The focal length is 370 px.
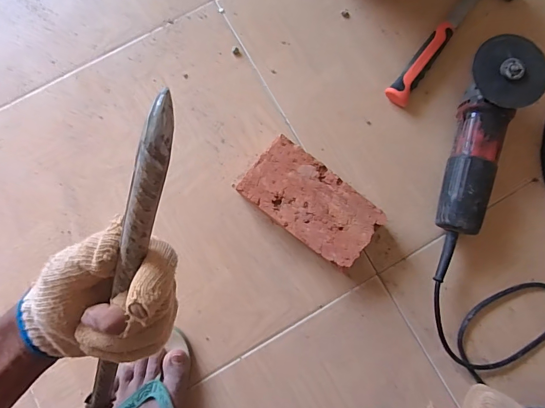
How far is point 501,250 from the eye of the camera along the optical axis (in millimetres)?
546

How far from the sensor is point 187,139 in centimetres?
55.3

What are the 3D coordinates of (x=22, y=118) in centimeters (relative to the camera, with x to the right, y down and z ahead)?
(-38.6, -13.3, 57.3)

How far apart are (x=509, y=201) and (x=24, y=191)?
72.8 centimetres

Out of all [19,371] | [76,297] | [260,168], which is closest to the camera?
[76,297]

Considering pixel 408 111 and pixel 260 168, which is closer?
pixel 260 168

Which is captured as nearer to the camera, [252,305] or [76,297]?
[76,297]

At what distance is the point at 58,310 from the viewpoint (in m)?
0.24

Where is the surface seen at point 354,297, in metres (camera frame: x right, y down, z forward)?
(0.119, 0.134, 0.536)

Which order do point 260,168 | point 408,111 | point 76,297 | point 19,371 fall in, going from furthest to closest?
point 408,111 → point 260,168 → point 19,371 → point 76,297

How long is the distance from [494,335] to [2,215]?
733 millimetres

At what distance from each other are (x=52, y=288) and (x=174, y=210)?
30.2 centimetres

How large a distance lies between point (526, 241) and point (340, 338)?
1.022 ft

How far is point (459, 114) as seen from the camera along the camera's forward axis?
536mm

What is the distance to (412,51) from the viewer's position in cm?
56.0

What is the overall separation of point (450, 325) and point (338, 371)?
0.17m

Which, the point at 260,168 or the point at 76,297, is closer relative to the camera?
the point at 76,297

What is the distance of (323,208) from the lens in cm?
50.0

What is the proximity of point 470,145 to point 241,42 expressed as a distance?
14.70 inches

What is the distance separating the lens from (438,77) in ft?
1.82

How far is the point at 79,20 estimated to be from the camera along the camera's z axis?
1.921ft

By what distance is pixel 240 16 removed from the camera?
1.909ft

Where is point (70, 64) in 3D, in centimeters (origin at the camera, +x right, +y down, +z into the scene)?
(-32.0, -22.3, 58.4)
